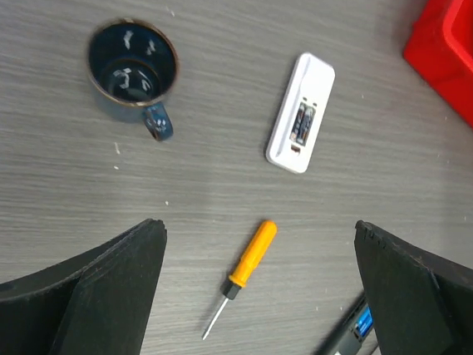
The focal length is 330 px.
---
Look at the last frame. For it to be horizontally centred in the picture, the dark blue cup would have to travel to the right.
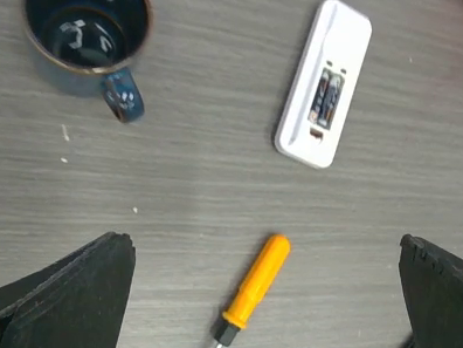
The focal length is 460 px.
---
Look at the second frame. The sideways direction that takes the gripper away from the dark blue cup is right.
